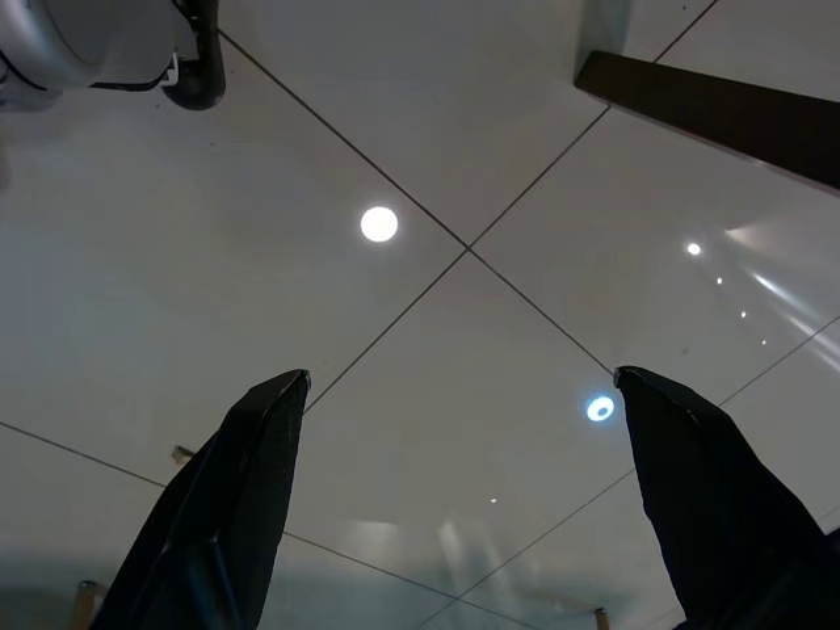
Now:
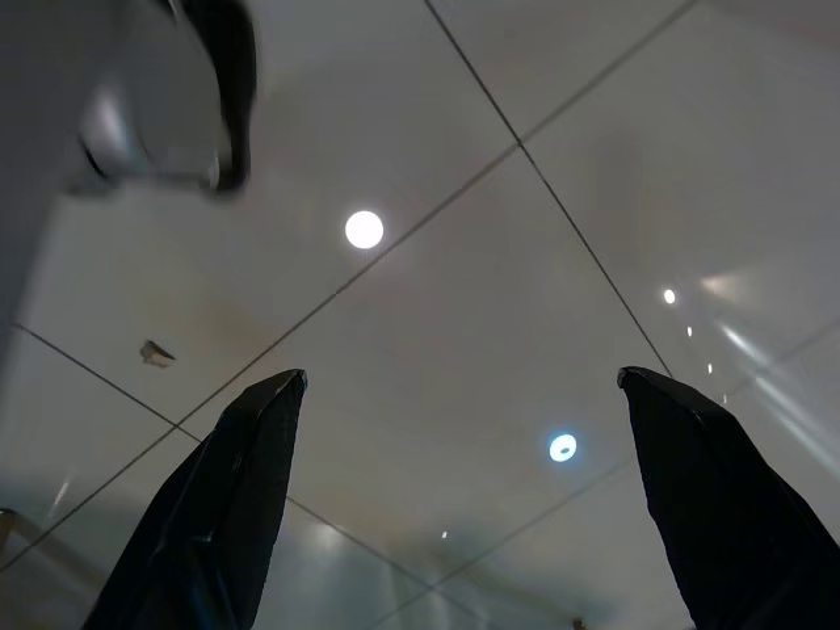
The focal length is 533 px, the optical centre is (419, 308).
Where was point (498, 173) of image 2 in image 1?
[459, 263]
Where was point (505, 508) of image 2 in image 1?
[516, 529]
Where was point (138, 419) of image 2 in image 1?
hidden
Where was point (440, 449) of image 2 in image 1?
[446, 491]
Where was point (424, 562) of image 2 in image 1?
[448, 579]
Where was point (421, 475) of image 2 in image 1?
[433, 513]
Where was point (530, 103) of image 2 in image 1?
[479, 201]
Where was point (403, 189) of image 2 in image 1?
[371, 292]
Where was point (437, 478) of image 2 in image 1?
[448, 513]
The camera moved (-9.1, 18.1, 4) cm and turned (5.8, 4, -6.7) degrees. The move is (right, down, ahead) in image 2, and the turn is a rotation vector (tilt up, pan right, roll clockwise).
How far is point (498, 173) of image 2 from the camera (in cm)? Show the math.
Match in image 1: (459, 263)
Lens distortion: small
Corrected for the turn = (459, 263) rotated by (-5.8, -4, 6.7) degrees = (424, 320)
Parallax in y = 320 - 173 = 147 px
Pixels from centre = 320 - 308 = 12 px
Depth = (focal length * move down - pixels from centre * move ahead) / parallax = (533 * 18.1 - 12 * 4) / 147 = (9647.3 - 48) / 147 = 9599.3 / 147 = 65.3 cm
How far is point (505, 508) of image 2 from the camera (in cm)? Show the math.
Match in image 1: (516, 529)
Lens distortion: small
Corrected for the turn = (516, 529) rotated by (-5.8, -4, 6.7) degrees = (451, 601)
Parallax in y = 601 - 508 = 93 px
Pixels from centre = 601 - 308 = 293 px
Depth = (focal length * move down - pixels from centre * move ahead) / parallax = (533 * 18.1 - 293 * 4) / 93 = (9647.3 - 1172) / 93 = 8475.3 / 93 = 91.1 cm
